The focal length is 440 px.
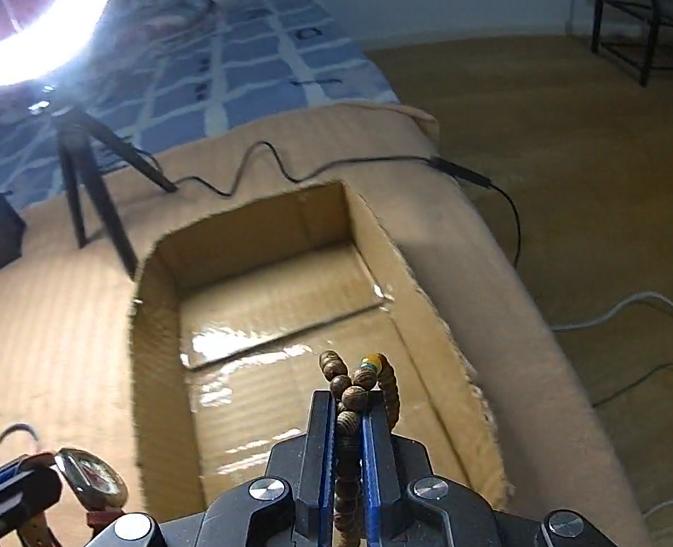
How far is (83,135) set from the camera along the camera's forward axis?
13.20 inches

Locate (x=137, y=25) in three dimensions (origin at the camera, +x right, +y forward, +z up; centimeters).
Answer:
(-49.5, 87.2, 61.8)

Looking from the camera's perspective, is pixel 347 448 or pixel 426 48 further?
pixel 426 48

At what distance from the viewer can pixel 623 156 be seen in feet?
3.010

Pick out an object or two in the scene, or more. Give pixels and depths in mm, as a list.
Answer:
- cardboard box [286,315]: 317 mm
- wooden beads [357,380]: 112 mm

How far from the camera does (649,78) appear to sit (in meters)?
1.203

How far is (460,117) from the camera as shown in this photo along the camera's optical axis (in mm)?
1119

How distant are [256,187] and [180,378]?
0.751 ft

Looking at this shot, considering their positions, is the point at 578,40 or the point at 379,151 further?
the point at 578,40

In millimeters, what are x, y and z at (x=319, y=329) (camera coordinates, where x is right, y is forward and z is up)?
(-12, 306, -39)

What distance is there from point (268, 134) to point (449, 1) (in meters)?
1.364

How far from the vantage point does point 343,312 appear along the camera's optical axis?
311 millimetres

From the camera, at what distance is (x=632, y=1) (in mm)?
1276

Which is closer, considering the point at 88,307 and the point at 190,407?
the point at 190,407

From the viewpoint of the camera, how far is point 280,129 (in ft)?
1.709

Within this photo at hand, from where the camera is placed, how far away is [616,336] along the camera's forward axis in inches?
23.84

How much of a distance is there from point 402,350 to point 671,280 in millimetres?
704

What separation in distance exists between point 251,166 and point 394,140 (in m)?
0.162
